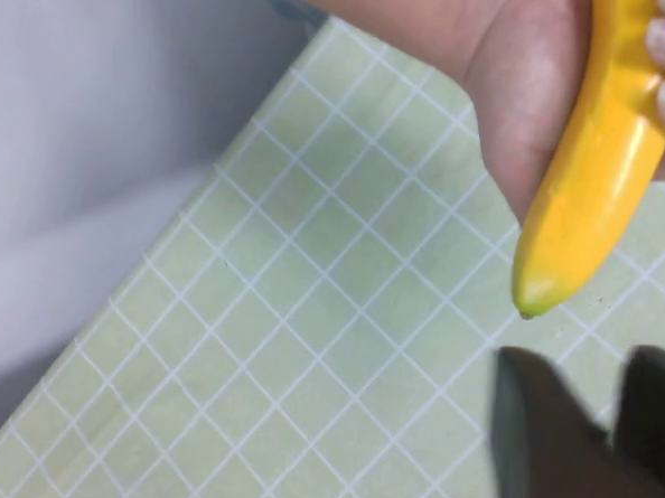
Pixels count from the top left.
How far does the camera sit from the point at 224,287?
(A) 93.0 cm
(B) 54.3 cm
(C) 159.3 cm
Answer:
B
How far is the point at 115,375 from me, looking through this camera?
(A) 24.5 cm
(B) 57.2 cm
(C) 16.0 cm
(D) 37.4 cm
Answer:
B
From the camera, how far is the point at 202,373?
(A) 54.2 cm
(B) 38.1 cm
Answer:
A
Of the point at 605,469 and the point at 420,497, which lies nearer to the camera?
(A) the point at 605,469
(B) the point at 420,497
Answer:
A
